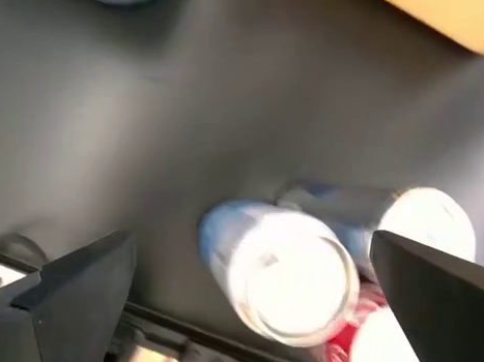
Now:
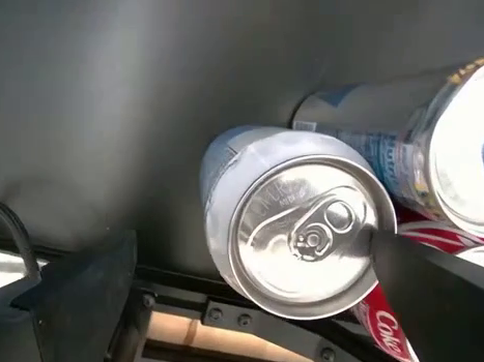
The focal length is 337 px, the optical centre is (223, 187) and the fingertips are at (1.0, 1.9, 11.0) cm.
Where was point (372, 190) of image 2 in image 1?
[344, 262]
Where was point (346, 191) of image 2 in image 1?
[328, 259]
